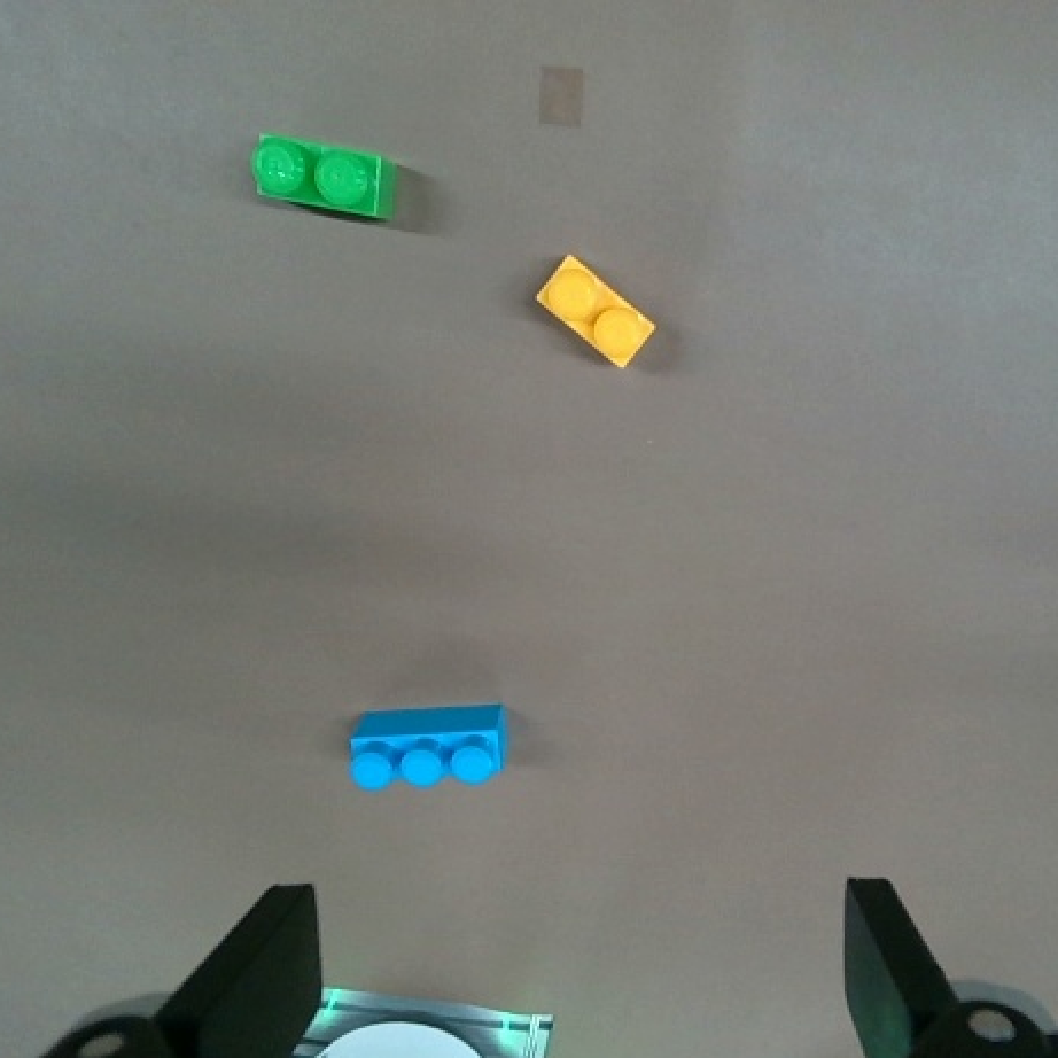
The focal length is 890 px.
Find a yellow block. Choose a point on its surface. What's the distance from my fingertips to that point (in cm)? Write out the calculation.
Where the fingertips would meet: pixel (587, 897), depth ≈ 16.4 cm
Yellow block: pixel (577, 297), depth ≈ 47.8 cm
Forward = object depth − fingertip depth = 47.8 − 16.4 = 31.4 cm
Right of the fingertips ≈ -2.5 cm
Down from the fingertips ≈ -20.4 cm
Total distance = √(forward² + right² + down²) = √(31.4² + (-2.5)² + (-20.4)²) = 37.5 cm
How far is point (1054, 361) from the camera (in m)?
0.555
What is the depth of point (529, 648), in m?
0.601
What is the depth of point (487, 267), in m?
0.523
